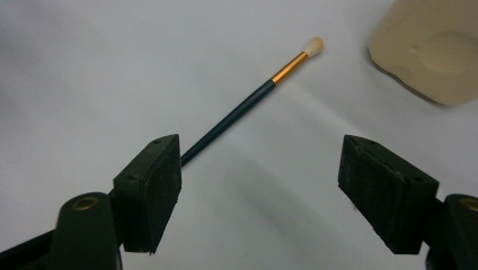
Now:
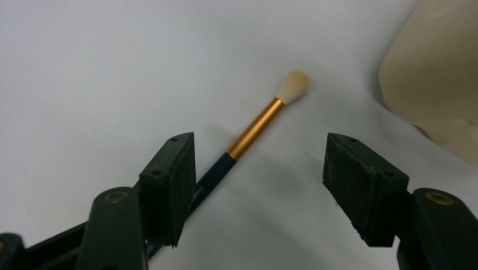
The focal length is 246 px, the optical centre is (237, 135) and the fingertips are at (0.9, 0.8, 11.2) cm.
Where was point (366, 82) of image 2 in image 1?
[360, 51]
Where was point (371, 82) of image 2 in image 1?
[363, 50]
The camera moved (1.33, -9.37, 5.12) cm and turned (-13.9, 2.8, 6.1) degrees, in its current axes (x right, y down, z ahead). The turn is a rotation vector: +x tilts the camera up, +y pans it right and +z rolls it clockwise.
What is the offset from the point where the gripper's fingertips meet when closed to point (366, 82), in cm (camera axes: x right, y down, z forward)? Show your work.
Same point in image 1: (360, 51)
Lens distortion: small
Corrected for the turn = (360, 51) rotated by (13.9, -2.8, -6.1) degrees = (346, -34)
Disparity in y = -34 − 82 = -116 px
Pixels from centre = -34 − 135 = -169 px
Depth = (focal length × move down − pixels from centre × move ahead) ÷ disparity = (246 × (-9.37) − (-169) × 5.12) ÷ (-116) = (-2305.02 − (-865.28)) ÷ (-116) = -1439.74 ÷ (-116) = 12.4 cm
Right of the camera = (x − centre x) × depth ÷ focal length = (366 − 237) × 12.4 ÷ 246 = 6.5 cm
Down from the camera = (y − centre y) × depth ÷ focal length = (82 − 135) × 12.4 ÷ 246 = -2.7 cm
From the fingertips = (right, down, depth) − fingertips = (6.5, -2.7, 12.4) − (0.9, 0.8, 11.2) = (5.6, -3.5, 1.2) cm
Between the fingers? no
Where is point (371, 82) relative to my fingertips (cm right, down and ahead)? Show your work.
Same point in image 1: (363, 50)
Lens distortion: small
Corrected for the turn = (363, 50) rotated by (13.9, -2.8, -6.1) degrees = (349, -36)
Disparity in y = -36 − 82 = -118 px
Pixels from centre = -36 − 135 = -171 px
Depth = (focal length × move down − pixels from centre × move ahead) ÷ disparity = (246 × (-9.37) − (-171) × 5.12) ÷ (-118) = (-2305.02 − (-875.52)) ÷ (-118) = -1429.5 ÷ (-118) = 12.1 cm
Right of the camera = (x − centre x) × depth ÷ focal length = (371 − 237) × 12.1 ÷ 246 = 6.6 cm
Down from the camera = (y − centre y) × depth ÷ focal length = (82 − 135) × 12.1 ÷ 246 = -2.6 cm
From the fingertips = (right, down, depth) − fingertips = (6.6, -2.6, 12.1) − (0.9, 0.8, 11.2) = (5.7, -3.4, 0.9) cm
Between the fingers? no
